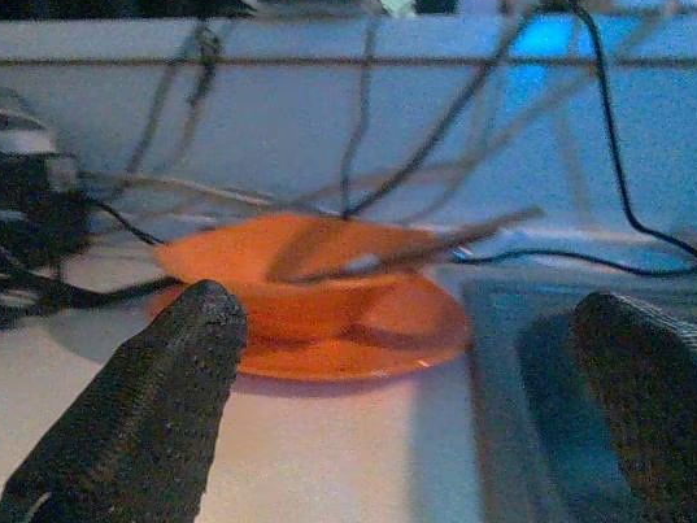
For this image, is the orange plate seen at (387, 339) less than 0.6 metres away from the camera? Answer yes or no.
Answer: yes
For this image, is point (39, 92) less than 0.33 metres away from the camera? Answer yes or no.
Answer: no
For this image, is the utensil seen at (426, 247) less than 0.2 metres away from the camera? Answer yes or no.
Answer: no
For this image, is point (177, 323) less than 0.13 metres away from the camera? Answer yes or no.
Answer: yes
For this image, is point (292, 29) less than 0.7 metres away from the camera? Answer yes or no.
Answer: yes
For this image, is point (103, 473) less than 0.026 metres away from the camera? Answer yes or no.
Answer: no
